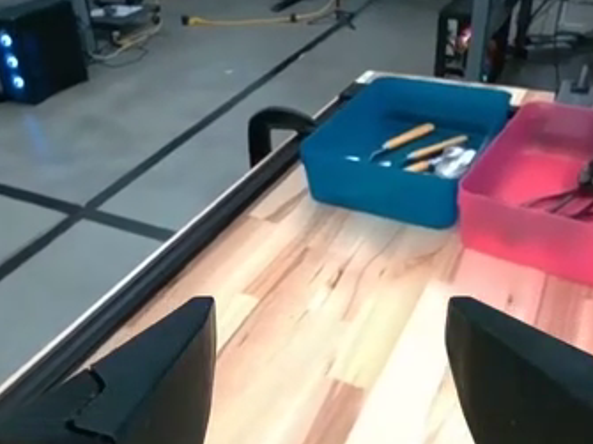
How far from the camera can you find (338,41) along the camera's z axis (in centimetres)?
377.3

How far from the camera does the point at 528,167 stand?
70.5cm

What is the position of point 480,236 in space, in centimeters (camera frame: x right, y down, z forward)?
(17.6, 1.4, 55.6)

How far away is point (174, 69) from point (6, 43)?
37.37 inches

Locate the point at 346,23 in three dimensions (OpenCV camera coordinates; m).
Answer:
(0.346, -1.406, 4.074)

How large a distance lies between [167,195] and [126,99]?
44.12 inches

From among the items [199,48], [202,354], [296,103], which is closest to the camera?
[202,354]

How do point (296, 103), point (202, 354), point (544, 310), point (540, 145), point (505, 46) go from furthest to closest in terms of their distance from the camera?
point (296, 103) → point (505, 46) → point (540, 145) → point (544, 310) → point (202, 354)

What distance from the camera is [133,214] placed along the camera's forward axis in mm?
2189

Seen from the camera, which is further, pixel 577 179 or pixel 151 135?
pixel 151 135

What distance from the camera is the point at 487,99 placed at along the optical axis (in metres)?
0.75

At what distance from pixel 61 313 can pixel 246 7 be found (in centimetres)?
348.6

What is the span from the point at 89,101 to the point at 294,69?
1196 mm

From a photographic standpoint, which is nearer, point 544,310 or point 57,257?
point 544,310

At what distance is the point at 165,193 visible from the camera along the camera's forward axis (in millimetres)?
2314

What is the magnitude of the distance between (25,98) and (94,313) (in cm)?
317.1

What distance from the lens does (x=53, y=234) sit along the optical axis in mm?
2116

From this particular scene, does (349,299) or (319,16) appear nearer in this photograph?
(349,299)

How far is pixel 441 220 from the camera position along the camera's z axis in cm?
59.3

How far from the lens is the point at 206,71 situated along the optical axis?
11.352 feet

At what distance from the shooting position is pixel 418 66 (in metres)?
3.31

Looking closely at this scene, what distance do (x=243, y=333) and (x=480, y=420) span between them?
0.41 m

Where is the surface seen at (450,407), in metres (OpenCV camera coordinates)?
(0.111, 0.135, 0.418)
